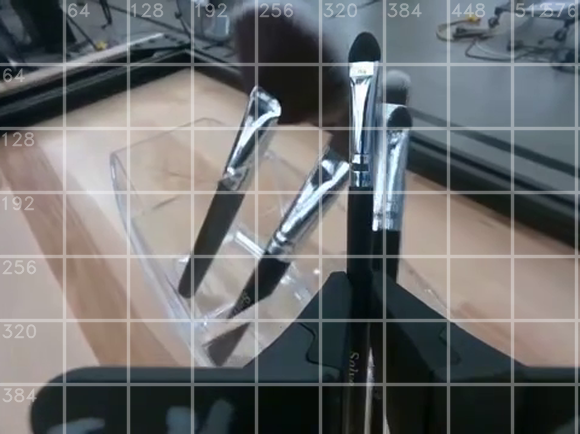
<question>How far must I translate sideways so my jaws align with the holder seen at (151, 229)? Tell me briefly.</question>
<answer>Probably 12.2 centimeters to the left.</answer>
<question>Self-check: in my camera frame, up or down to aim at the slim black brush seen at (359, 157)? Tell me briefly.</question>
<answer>Up.</answer>
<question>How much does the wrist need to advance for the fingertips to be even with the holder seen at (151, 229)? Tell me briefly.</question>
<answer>14.4 centimeters forward.</answer>
